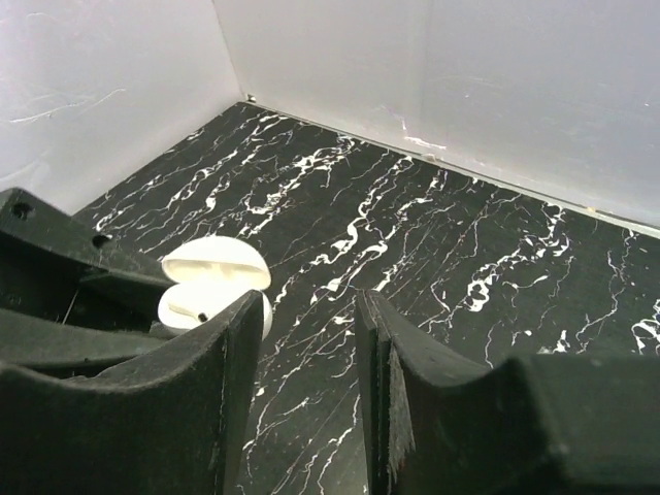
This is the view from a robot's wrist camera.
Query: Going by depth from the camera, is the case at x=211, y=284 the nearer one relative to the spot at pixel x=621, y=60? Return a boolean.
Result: True
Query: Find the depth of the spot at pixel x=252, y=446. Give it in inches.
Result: 14.4 inches.
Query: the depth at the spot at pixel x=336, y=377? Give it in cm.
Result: 39.8 centimetres.
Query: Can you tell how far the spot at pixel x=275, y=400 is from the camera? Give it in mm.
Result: 390 millimetres.
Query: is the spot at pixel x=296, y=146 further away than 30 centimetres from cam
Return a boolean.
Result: True
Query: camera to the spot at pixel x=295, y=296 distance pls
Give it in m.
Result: 0.468 metres.
